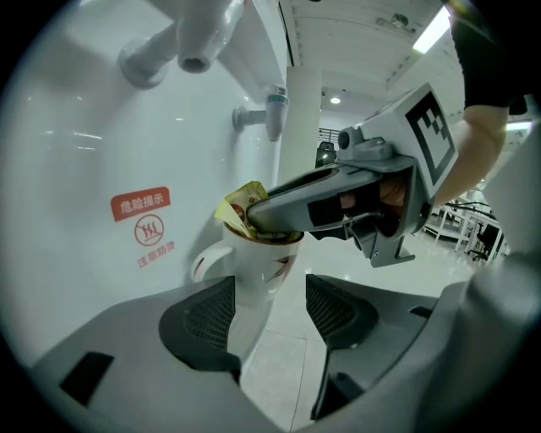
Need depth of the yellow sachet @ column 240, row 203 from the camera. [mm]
122 mm

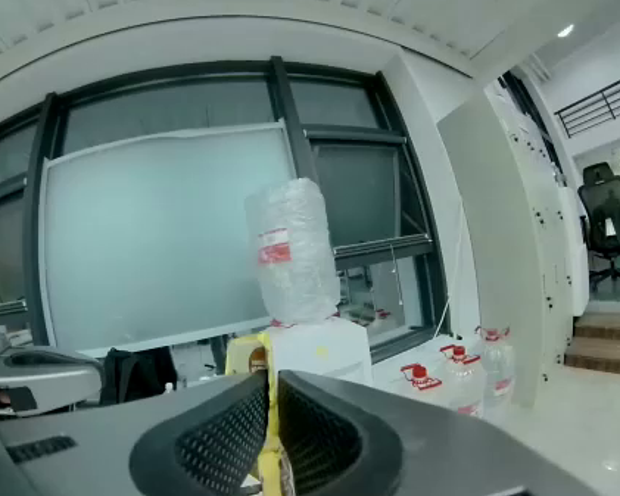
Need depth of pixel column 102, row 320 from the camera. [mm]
883 mm

